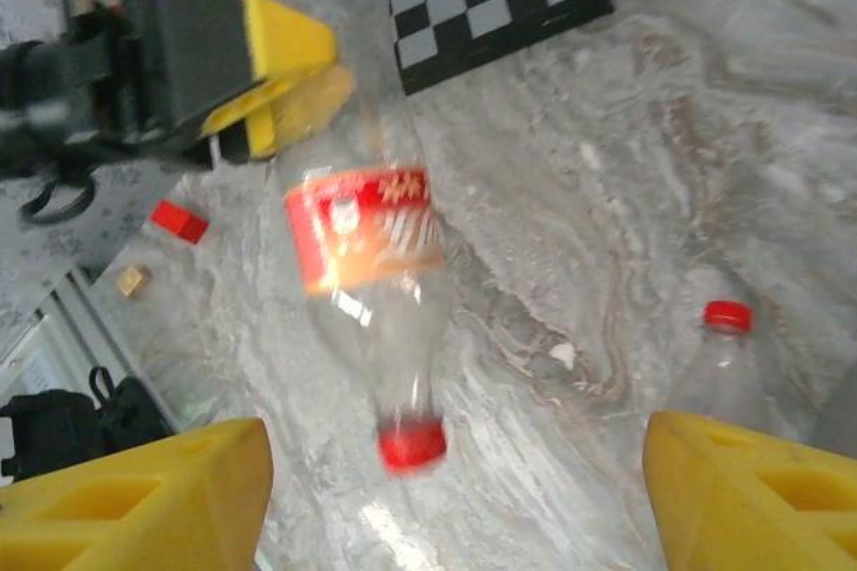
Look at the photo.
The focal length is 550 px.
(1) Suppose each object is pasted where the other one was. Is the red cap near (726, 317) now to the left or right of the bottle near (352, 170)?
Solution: Left.
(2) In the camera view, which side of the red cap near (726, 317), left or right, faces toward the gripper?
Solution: Left.
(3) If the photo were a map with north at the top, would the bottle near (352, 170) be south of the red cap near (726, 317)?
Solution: No.
